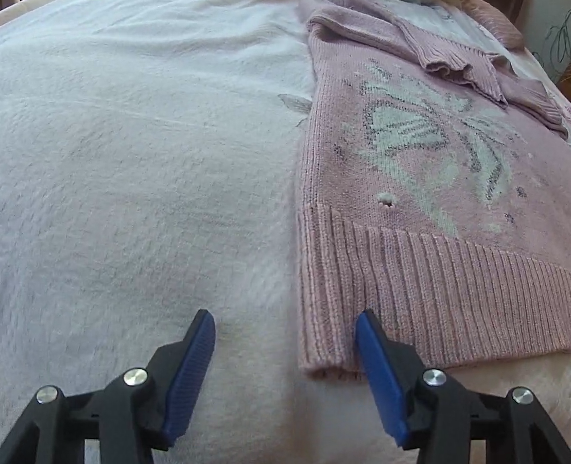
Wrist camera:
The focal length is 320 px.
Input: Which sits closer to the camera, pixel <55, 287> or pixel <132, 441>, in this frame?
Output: pixel <132, 441>
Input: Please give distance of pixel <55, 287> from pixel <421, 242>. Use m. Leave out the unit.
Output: 0.179
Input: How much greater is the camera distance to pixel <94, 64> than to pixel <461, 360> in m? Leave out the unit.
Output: 0.049
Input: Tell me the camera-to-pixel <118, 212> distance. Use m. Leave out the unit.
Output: 0.125
